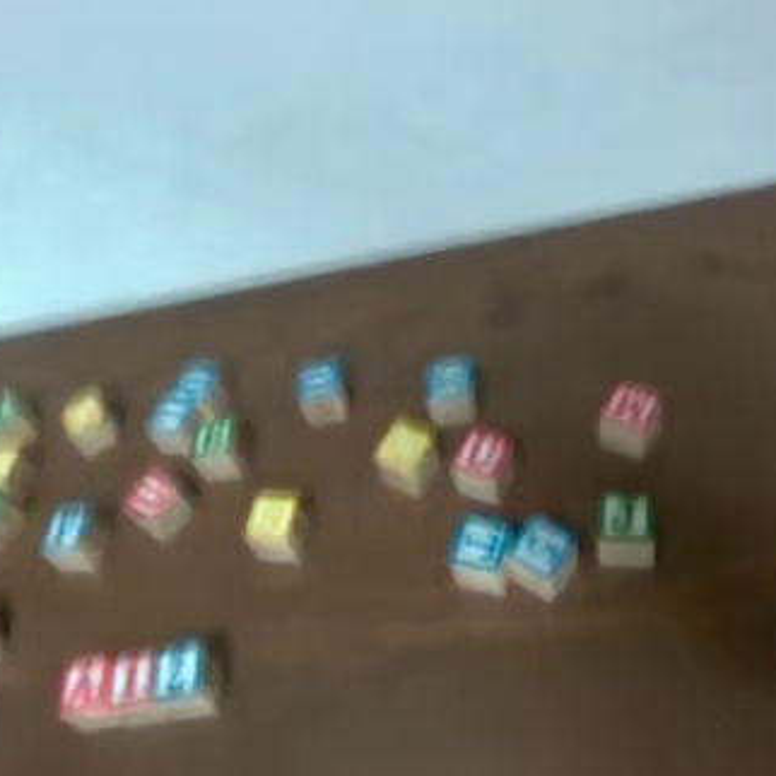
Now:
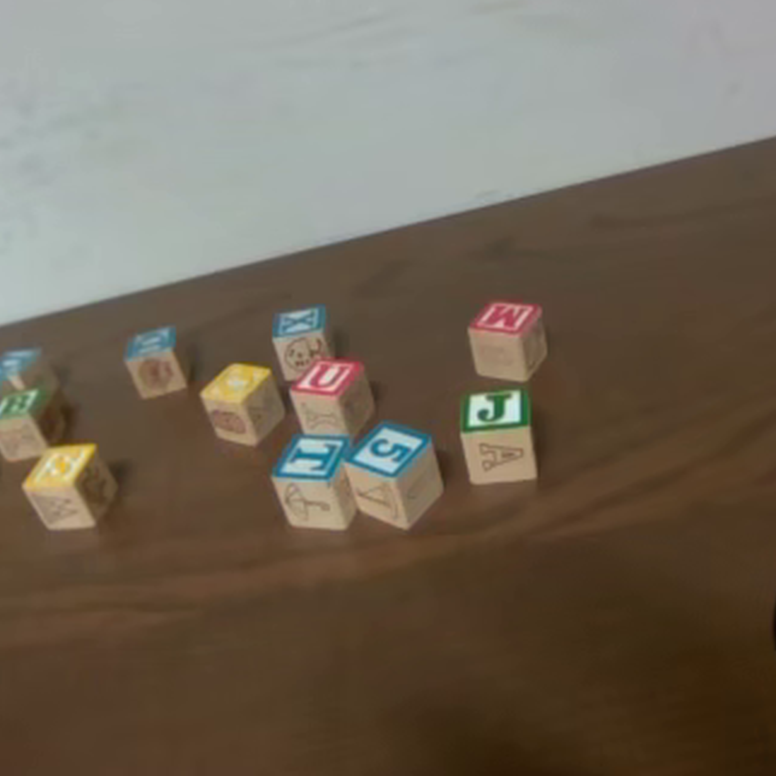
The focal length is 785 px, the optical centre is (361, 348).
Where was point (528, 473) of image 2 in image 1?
[648, 563]
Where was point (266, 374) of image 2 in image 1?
[427, 439]
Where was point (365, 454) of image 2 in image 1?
[523, 550]
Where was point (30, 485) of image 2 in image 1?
[250, 533]
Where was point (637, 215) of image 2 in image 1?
[746, 258]
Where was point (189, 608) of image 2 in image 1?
[390, 652]
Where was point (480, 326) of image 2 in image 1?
[609, 417]
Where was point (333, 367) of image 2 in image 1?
[486, 440]
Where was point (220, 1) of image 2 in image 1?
[370, 50]
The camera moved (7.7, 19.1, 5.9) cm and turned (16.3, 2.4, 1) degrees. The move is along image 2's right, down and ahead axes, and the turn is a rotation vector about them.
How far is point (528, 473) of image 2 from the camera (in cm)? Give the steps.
In image 1: (648, 563)
Lens distortion: small
With the camera's turn undone = (648, 563) rotated by (-16.3, -2.4, -1) degrees = (652, 820)
Shift in y = 820 - 473 = 347 px
Pixels from centre = 820 - 348 = 472 px
Depth = (focal length · move down - pixels from centre · move ahead) / shift = (785 · 19.1 - 472 · 5.9) / 347 = (14993.5 - 2784.8) / 347 = 12208.7 / 347 = 35.2 cm
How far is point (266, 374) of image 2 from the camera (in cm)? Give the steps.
In image 1: (427, 439)
Lens distortion: small
With the camera's turn undone = (427, 439) rotated by (-16.3, -2.4, -1) degrees = (401, 678)
Shift in y = 678 - 374 = 304 px
Pixels from centre = 678 - 348 = 330 px
Depth = (focal length · move down - pixels from centre · move ahead) / shift = (785 · 19.1 - 330 · 5.9) / 304 = (14993.5 - 1947) / 304 = 13046.5 / 304 = 42.9 cm
